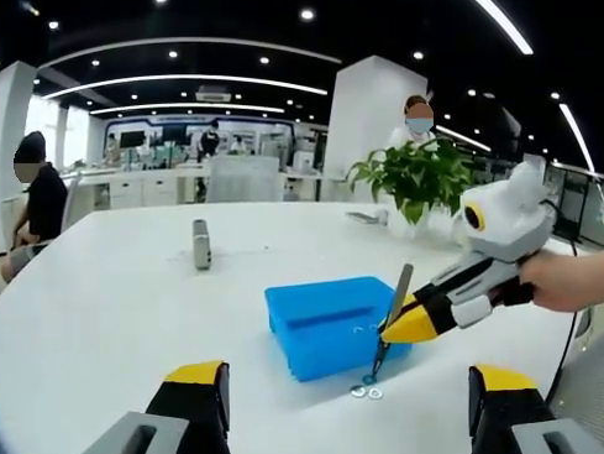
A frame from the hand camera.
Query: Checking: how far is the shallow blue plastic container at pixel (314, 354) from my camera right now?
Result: 22.4 cm.
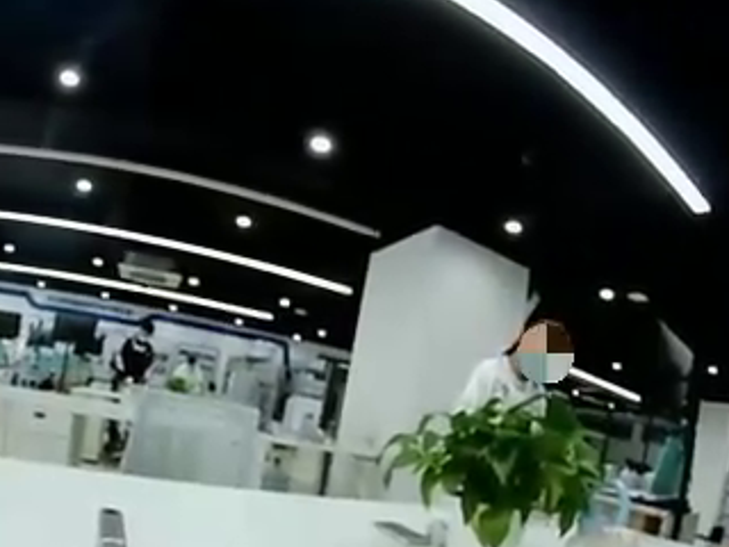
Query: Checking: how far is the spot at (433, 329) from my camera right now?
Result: 316.6 cm.
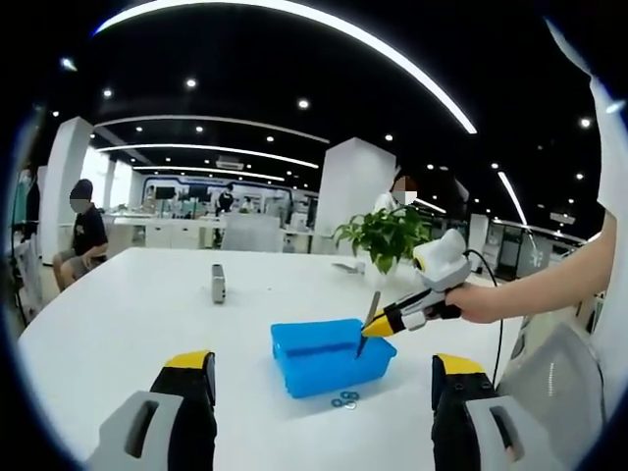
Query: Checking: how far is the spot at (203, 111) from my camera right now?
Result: 234.7 cm.
